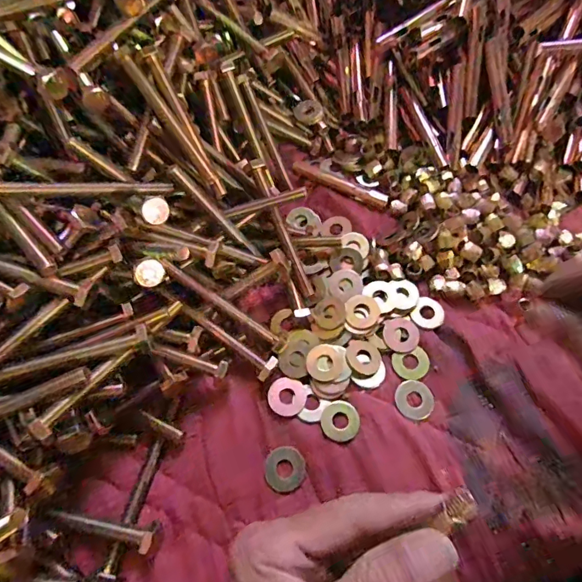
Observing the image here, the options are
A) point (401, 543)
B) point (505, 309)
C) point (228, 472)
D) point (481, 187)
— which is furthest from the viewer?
point (481, 187)

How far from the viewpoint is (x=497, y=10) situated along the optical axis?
335 mm

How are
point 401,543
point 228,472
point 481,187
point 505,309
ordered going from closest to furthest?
point 401,543 → point 228,472 → point 505,309 → point 481,187

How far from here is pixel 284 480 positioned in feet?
0.886

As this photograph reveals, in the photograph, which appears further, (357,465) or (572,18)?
(572,18)

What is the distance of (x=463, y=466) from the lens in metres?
0.266

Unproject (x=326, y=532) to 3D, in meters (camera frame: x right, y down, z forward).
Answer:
(0.016, 0.103, 0.191)

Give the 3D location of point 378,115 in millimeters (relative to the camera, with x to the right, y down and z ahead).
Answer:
(75, -150, 366)

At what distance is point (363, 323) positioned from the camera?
0.993 feet

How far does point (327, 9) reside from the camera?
36.7cm

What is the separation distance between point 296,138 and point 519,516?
316 millimetres

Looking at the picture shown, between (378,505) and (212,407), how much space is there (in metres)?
0.132

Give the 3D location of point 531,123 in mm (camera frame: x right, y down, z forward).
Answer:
(190, -133, 333)

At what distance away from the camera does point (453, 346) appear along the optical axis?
0.973ft

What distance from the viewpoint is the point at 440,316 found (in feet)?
1.011

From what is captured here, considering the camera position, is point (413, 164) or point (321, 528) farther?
point (413, 164)

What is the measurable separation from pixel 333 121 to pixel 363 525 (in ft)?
1.009

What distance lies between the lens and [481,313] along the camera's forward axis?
31.0 centimetres

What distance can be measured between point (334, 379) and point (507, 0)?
0.328m

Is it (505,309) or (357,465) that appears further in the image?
(505,309)

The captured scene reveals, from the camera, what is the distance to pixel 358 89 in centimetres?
37.1

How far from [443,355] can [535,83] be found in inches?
8.95

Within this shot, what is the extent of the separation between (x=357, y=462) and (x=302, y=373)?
0.209 feet
